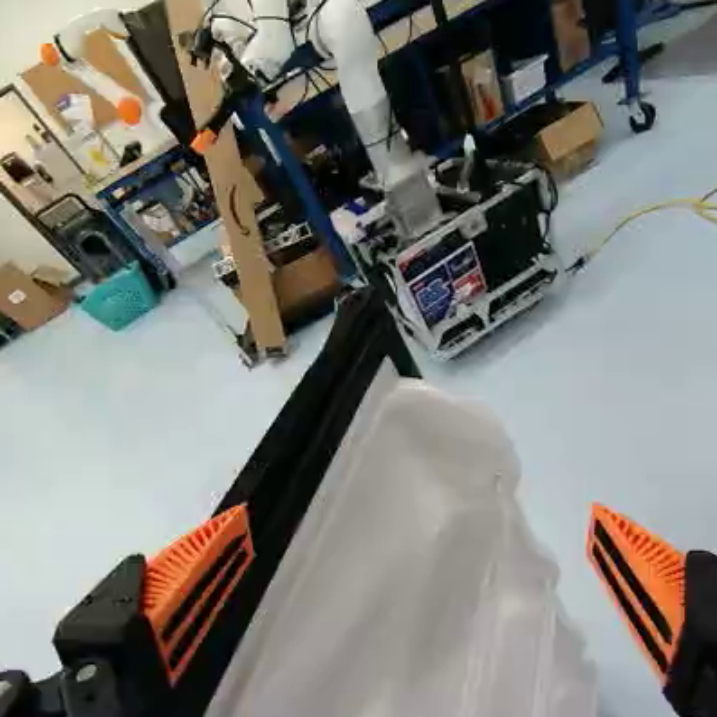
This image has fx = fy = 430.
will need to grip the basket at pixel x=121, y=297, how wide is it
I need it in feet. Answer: 1.6 feet
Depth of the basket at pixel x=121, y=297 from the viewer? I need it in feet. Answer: 11.2 feet
